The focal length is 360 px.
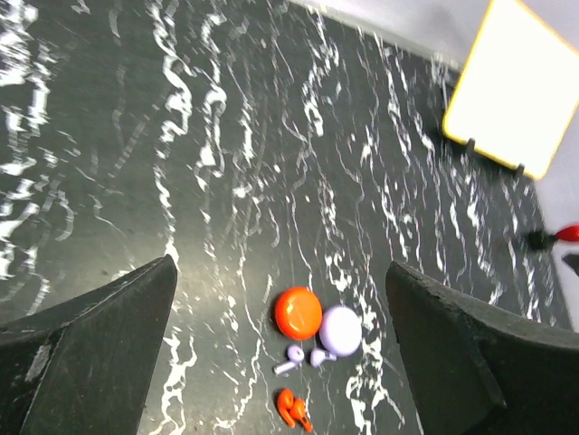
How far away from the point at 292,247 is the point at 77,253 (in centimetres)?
20.0

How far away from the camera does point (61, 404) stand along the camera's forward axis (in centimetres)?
7.5

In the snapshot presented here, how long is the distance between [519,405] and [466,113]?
0.572m

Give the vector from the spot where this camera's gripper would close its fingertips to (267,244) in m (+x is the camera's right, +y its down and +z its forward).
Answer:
(-0.014, 0.006, 0.216)

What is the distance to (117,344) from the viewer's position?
0.324 ft

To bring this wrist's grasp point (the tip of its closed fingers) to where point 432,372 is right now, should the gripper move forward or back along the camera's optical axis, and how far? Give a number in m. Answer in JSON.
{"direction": "back", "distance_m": 0.048}

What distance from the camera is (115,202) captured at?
0.301 meters

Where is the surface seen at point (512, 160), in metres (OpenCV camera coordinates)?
(0.405, -0.104, 0.620)

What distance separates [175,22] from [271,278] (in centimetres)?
29.2

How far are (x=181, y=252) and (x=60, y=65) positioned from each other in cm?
19.4

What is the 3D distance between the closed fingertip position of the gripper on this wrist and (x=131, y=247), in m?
0.195

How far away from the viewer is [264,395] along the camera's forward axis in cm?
32.3

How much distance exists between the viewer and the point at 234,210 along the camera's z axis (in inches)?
14.02

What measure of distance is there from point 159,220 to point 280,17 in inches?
12.70

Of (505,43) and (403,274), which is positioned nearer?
(403,274)

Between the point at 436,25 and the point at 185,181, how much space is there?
0.538 m

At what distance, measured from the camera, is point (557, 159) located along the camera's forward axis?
0.704m

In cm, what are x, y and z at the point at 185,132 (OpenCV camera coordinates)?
(-9.7, -8.6, 35.1)

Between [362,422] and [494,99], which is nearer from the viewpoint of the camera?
[362,422]

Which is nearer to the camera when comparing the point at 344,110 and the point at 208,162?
the point at 208,162

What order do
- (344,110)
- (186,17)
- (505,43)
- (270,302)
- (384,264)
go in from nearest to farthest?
(270,302), (186,17), (384,264), (344,110), (505,43)

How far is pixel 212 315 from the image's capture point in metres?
0.318

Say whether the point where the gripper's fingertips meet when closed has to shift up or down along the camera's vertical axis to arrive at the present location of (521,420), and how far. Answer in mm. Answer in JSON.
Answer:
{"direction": "down", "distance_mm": 19}

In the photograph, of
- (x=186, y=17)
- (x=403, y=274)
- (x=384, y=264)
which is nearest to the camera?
(x=403, y=274)

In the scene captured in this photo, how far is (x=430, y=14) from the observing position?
58.0cm

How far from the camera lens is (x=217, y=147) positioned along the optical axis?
0.365 meters

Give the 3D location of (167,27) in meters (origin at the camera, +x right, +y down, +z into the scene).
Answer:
(-0.122, -0.204, 0.372)
